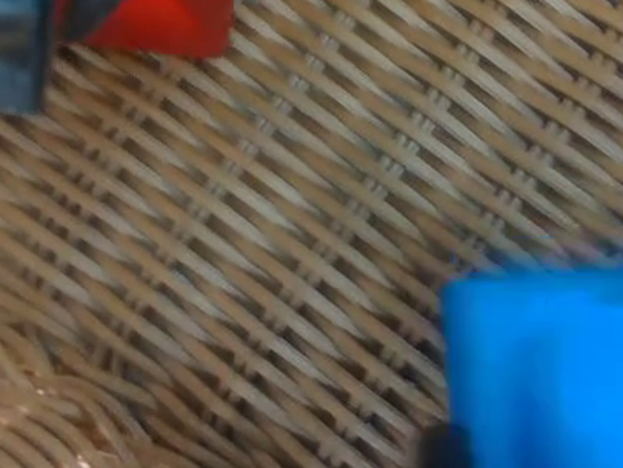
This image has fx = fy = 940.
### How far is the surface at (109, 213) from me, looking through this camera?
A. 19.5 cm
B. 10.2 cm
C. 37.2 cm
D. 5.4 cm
A

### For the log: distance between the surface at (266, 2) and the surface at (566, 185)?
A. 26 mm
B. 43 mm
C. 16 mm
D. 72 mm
D

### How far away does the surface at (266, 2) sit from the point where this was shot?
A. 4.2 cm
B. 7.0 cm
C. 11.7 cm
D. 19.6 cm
D

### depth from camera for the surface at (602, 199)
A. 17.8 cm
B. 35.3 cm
A

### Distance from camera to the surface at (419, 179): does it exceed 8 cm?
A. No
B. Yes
B

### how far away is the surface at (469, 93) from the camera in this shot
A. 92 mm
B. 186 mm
B

